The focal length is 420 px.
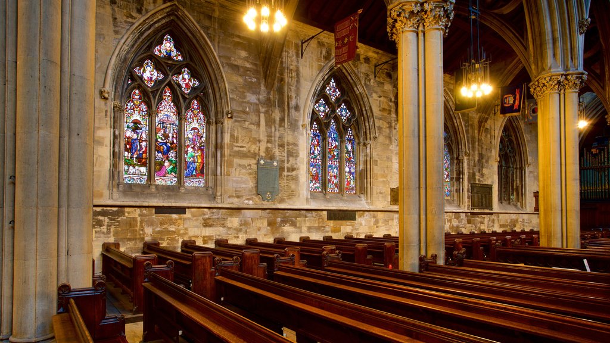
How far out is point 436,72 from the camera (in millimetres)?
8672

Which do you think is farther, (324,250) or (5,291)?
(324,250)

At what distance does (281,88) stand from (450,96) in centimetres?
975

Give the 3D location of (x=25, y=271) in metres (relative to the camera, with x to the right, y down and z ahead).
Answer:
(-2.30, 0.82, 3.45)

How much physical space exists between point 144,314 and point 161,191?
7.34m

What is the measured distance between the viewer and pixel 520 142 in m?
24.5

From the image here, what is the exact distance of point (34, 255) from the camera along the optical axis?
3.48 m

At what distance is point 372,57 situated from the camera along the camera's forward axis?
55.5 feet

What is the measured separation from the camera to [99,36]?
1098 cm

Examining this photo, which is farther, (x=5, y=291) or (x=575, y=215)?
(x=575, y=215)

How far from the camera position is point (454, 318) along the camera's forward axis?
3.57 m

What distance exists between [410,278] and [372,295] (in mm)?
1565

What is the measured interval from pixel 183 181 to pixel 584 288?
10.4 metres

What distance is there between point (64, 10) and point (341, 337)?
12.4 ft

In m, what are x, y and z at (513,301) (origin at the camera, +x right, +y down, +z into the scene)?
(2.05, 1.27, 4.10)

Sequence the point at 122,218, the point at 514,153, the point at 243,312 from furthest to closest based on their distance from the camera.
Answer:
the point at 514,153
the point at 122,218
the point at 243,312

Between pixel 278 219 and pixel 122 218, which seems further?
pixel 278 219

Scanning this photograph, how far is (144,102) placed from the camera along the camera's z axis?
40.5ft

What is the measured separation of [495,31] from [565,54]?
3.79 m

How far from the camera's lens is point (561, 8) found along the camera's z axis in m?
12.6

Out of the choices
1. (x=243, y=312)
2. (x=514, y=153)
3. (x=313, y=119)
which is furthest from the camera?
(x=514, y=153)

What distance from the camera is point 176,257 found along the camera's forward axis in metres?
8.16

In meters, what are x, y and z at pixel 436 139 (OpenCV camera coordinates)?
(2.68, -0.66, 8.48)
